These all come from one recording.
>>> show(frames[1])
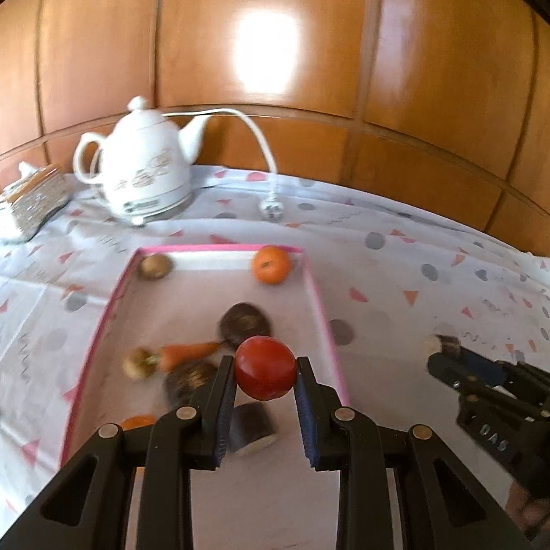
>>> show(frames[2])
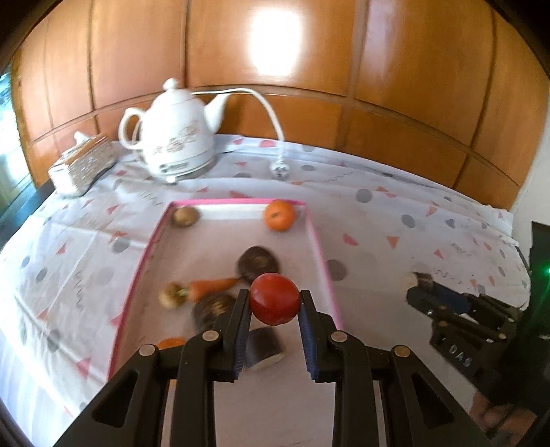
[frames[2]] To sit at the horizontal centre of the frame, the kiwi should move right.
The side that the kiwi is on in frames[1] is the left.
